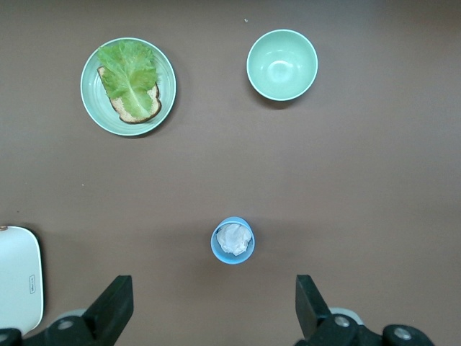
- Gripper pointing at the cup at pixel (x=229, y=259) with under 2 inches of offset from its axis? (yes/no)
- No.
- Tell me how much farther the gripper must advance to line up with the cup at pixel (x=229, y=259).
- 13.5 inches.
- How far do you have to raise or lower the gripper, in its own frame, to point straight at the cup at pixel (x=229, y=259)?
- 4.8 inches down.
